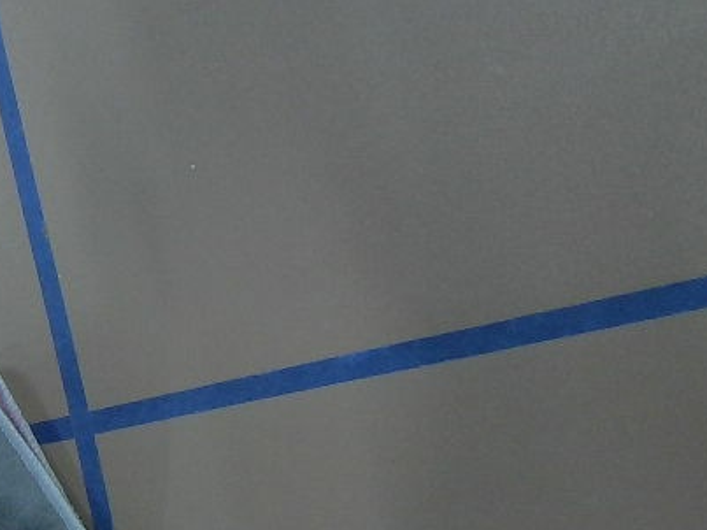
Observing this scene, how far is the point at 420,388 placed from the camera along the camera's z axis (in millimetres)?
301

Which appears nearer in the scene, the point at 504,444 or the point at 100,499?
the point at 504,444

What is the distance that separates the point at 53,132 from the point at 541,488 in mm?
244

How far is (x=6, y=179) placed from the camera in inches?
13.81

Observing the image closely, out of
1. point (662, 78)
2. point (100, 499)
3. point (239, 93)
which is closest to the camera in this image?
point (662, 78)

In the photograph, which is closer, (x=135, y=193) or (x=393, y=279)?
(x=393, y=279)

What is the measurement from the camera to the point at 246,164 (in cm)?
31.8

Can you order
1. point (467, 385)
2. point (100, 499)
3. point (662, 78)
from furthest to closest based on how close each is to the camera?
point (100, 499)
point (467, 385)
point (662, 78)

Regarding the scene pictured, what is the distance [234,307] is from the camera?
1.052 feet

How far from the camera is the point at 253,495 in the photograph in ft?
1.051

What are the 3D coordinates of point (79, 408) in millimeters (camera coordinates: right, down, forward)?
(-118, 62, 342)

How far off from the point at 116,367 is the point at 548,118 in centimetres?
19.8

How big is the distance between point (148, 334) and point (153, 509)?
0.073 meters

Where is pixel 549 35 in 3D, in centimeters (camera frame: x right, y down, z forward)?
(6.8, -7.9, 28.5)

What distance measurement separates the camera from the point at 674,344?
10.91 inches

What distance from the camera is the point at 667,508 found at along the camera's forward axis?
28.0 centimetres

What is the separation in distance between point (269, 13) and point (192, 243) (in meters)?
0.096

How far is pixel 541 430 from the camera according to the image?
0.951 feet

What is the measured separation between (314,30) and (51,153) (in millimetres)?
129

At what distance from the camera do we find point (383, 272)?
30.4 centimetres

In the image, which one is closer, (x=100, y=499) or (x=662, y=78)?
(x=662, y=78)

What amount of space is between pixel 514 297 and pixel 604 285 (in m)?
0.030

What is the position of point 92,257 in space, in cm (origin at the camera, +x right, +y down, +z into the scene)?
(-11.2, -0.3, 33.9)
